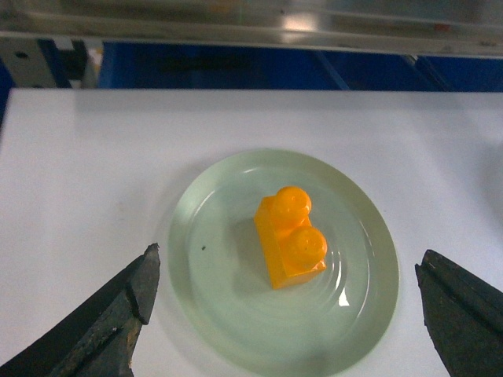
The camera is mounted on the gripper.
<question>In the wrist camera image, does the gripper need to move up or down to point straight at the green plate located at column 227, row 290? Answer in a sentence.</question>
<answer>In the wrist camera image, pointing straight at the green plate located at column 227, row 290 requires the gripper to move down.</answer>
<question>If I wanted my jaws lined up with the green plate located at column 227, row 290, how far would I slide sideways? Answer in a sentence.</question>
<answer>With respect to the gripper tips, the lateral displacement of the green plate located at column 227, row 290 is 3.2 cm left.</answer>
<question>How far left or right of the fingertips is the yellow block located at column 290, row 236? Answer in a sentence.</question>
<answer>For the fingers to line up with the yellow block located at column 290, row 236, the hand should shift 1.2 cm right.</answer>
<question>Along the tool's pointing axis, how far past the tip is the yellow block located at column 290, row 236? Answer in a sentence.</question>
<answer>Along the tool axis, the yellow block located at column 290, row 236 sits beyond the tool tip by 9.7 cm.</answer>
<question>What depth would a depth sensor at the camera report for the green plate located at column 227, row 290? Answer in a sentence.</question>
<answer>Measured from the camera, the green plate located at column 227, row 290 is 23.2 cm away.</answer>
